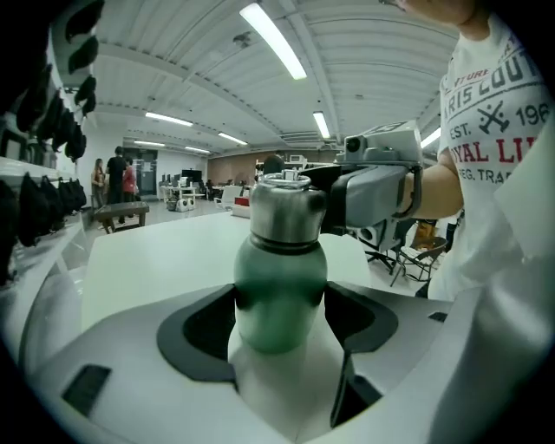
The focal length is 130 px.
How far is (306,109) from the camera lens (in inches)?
103.09

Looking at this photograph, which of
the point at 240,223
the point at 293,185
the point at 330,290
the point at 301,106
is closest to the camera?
the point at 293,185

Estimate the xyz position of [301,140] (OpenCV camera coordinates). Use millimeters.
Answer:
(775, -2765, 4092)

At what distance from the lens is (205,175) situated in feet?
17.548

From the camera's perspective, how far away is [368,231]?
0.128 m

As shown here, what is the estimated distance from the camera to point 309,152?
4.359 m

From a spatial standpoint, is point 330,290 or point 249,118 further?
point 249,118

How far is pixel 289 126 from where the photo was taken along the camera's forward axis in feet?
11.951

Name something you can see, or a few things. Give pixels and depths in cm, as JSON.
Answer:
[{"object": "bottle", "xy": [279, 295], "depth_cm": 8.5}]

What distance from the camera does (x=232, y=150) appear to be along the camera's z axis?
5.026 meters

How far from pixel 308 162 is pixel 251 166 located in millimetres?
2284

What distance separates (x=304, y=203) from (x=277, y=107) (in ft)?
12.462

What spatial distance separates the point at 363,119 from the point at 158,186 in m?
7.830

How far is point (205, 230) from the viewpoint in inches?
14.72

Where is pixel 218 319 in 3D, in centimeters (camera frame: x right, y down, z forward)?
(-4.4, 7.1, 7.6)

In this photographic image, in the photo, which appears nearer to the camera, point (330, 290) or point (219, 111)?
point (330, 290)

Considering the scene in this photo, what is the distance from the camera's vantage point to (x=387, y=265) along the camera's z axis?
153.0cm

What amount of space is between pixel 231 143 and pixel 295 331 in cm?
618.6
